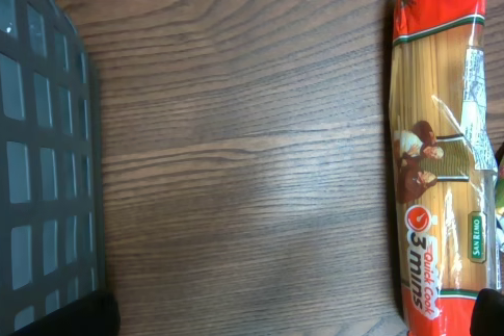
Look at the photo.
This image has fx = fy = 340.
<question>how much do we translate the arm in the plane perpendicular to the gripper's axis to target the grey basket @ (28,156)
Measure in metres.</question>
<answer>left by 0.113m, up by 0.020m</answer>
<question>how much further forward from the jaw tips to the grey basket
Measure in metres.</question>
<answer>approx. 0.066m</answer>
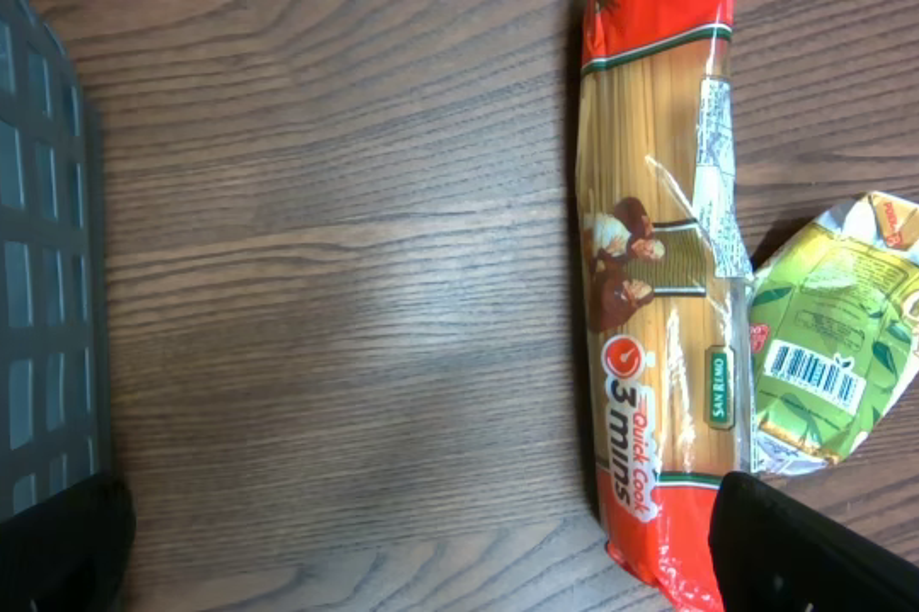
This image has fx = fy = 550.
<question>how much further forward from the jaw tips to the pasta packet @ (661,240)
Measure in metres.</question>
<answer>approx. 0.143m</answer>
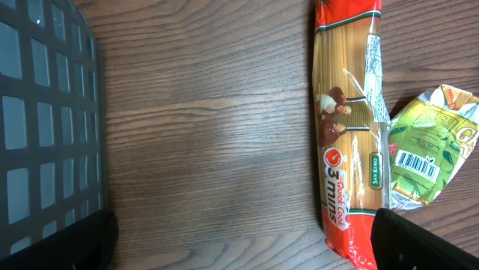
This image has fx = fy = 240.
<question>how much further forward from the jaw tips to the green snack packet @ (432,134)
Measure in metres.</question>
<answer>approx. 0.141m</answer>
